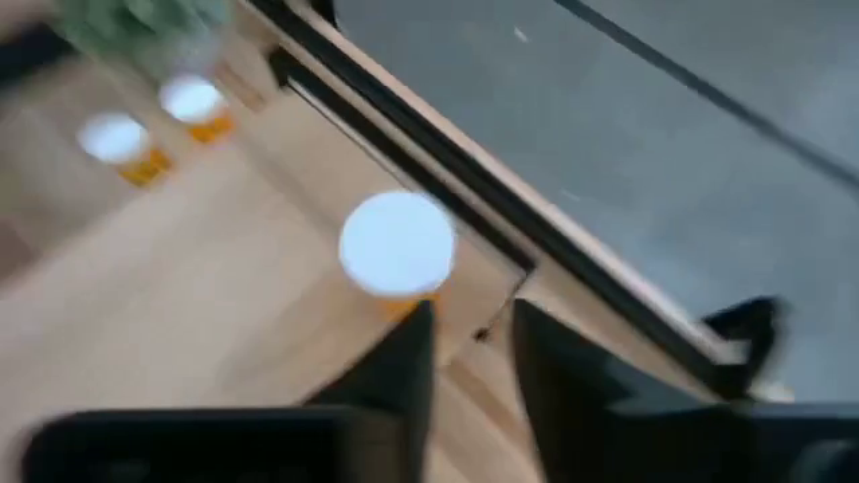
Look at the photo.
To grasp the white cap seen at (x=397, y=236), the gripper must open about 4 centimeters.
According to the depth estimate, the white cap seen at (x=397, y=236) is 17 centimeters from the camera.
